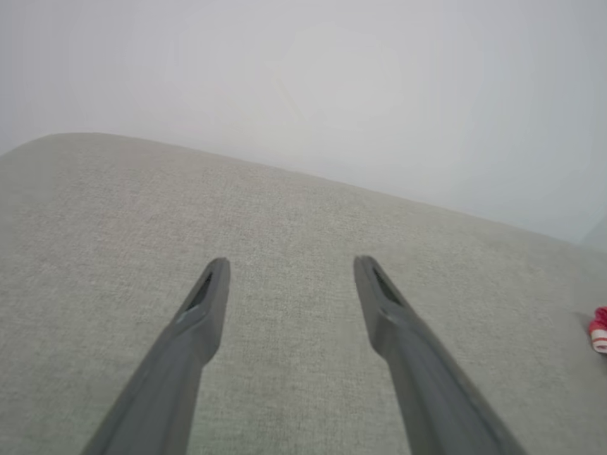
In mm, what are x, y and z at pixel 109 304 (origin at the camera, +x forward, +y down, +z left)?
(181, 46, 117)

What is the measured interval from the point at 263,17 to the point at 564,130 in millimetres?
560

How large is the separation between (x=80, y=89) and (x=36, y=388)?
512 millimetres

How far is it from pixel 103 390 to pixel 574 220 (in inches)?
34.69

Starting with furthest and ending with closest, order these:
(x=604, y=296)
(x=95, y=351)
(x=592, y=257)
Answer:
(x=592, y=257) > (x=604, y=296) > (x=95, y=351)

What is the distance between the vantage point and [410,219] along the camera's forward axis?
364 mm

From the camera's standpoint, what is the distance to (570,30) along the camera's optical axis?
1.550ft

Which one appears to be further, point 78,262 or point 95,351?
point 78,262

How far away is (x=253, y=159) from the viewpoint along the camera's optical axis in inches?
22.11

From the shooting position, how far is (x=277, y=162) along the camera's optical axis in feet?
1.862

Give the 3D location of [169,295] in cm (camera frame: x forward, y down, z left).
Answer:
(19.6, 4.3, 8.6)

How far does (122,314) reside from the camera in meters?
0.177

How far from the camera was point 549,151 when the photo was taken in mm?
584

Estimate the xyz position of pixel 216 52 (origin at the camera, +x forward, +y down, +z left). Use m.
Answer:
(0.468, -0.265, 0.130)

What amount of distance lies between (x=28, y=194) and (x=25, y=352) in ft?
0.555

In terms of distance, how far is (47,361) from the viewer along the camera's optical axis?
0.148 metres

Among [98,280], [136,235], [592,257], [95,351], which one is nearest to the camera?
[95,351]

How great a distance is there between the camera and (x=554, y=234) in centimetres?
69.3

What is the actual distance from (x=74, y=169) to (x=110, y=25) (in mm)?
280

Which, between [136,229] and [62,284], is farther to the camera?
[136,229]

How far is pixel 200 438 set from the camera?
0.456 ft

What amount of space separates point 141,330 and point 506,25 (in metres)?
0.618

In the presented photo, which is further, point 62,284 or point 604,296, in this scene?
point 604,296
